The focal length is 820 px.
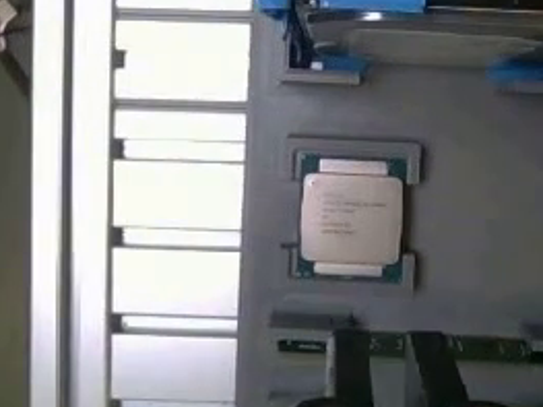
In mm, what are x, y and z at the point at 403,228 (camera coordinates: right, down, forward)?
(58, 10, 353)

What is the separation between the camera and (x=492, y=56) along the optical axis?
0.292 meters

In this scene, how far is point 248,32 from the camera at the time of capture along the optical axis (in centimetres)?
35.4

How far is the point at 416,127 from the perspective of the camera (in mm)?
346

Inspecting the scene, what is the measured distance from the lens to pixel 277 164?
1.157ft

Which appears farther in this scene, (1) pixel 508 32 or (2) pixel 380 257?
(2) pixel 380 257

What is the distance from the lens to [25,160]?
120.1 cm

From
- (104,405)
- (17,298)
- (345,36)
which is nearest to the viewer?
(345,36)

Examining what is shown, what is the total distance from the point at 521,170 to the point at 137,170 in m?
0.170

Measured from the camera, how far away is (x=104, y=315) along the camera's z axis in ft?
1.242

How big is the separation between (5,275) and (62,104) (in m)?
0.921

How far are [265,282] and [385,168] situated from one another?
7.3cm

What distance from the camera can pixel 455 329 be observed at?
0.358 meters

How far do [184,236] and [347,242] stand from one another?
0.253 ft

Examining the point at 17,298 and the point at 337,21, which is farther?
the point at 17,298

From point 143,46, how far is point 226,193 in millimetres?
75

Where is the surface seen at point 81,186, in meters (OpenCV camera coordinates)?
(-0.085, -0.008, 0.374)

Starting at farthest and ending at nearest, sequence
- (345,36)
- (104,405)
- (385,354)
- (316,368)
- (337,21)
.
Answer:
(104,405) → (316,368) → (385,354) → (345,36) → (337,21)

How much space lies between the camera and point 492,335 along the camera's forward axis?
0.357 m

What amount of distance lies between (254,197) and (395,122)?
0.226 feet

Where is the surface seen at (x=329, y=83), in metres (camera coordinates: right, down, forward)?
(0.025, -0.052, 0.346)

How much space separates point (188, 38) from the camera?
360 mm

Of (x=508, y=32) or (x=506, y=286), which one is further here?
(x=506, y=286)
